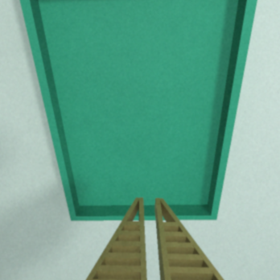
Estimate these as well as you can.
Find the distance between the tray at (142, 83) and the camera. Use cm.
approximately 21.5 centimetres

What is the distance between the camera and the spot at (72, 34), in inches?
approximately 7.6 inches

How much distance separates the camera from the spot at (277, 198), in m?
approximately 0.290 metres

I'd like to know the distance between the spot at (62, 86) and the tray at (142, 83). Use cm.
approximately 7.3 centimetres

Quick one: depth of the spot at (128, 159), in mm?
approximately 257 millimetres

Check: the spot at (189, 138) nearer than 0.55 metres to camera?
yes

